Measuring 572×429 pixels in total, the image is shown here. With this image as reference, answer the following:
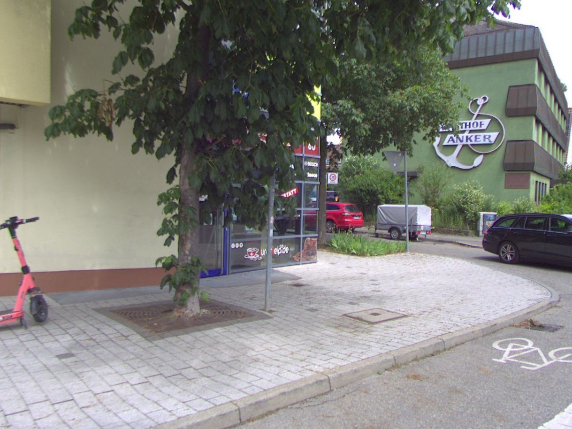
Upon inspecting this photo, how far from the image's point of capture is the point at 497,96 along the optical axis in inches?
1025

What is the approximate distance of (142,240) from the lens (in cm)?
828

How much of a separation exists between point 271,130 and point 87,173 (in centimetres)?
369

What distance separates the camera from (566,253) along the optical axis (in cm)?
1231

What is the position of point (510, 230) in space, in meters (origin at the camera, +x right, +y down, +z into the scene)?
(6.54, 0.45, 13.83)

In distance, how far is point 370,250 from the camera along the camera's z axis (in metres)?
14.0

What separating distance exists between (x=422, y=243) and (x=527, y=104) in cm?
1197

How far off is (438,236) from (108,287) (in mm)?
16871

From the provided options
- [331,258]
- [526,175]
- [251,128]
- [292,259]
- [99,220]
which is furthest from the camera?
[526,175]

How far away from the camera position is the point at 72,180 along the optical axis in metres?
7.36

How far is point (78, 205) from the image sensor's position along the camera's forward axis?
746 centimetres

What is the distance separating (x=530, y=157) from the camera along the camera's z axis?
82.2 feet

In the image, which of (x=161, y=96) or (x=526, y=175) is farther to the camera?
(x=526, y=175)

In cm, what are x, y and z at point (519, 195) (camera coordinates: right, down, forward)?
(1254, -100, 2554)

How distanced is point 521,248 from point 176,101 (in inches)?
451

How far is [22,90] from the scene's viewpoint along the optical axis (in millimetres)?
6102

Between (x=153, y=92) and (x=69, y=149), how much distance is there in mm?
2609

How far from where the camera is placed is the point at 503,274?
1116 centimetres

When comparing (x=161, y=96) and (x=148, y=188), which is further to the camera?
(x=148, y=188)

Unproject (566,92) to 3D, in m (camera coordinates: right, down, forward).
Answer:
(22.58, -9.50, 38.29)

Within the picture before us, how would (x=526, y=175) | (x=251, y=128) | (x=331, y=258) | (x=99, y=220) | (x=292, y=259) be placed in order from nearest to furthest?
(x=251, y=128), (x=99, y=220), (x=292, y=259), (x=331, y=258), (x=526, y=175)

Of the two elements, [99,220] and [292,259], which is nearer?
[99,220]

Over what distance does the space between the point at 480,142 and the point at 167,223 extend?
2425 cm
